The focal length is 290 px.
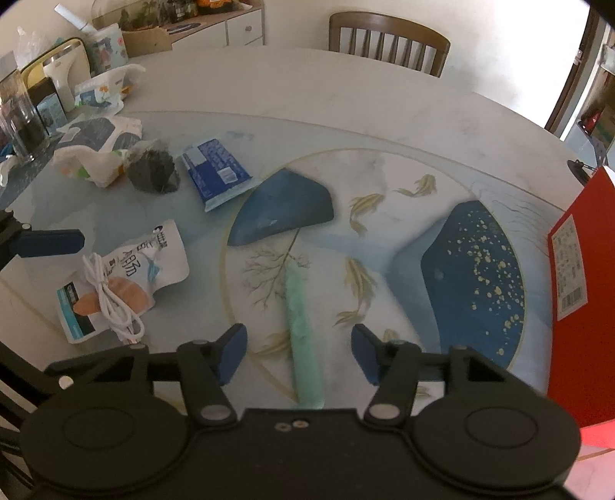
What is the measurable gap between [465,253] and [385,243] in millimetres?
71

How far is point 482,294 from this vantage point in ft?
0.610

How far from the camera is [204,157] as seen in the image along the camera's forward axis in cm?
23.5

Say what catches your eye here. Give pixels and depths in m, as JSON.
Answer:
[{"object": "tabletop", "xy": [346, 96], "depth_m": 0.333}, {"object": "pale mint-green stick-shaped wrapper", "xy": [302, 327], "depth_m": 0.168}]

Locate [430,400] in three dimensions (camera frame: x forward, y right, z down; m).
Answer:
(0.144, 0.077, 0.082)

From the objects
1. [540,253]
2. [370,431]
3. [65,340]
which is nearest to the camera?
[370,431]

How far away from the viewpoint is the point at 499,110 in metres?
0.377

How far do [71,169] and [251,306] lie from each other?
23.8 cm

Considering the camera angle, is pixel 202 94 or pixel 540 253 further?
pixel 202 94

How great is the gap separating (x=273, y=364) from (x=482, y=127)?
0.418 metres

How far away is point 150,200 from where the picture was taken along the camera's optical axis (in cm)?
22.7

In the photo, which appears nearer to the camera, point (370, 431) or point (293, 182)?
point (370, 431)

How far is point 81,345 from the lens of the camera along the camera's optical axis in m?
0.154

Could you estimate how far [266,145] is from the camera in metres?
0.267

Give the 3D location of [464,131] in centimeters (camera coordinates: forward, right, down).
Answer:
(31.1, 22.0, -17.8)

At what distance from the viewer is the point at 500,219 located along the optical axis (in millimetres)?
228

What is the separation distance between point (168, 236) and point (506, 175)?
1.186ft

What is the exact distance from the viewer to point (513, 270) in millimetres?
198
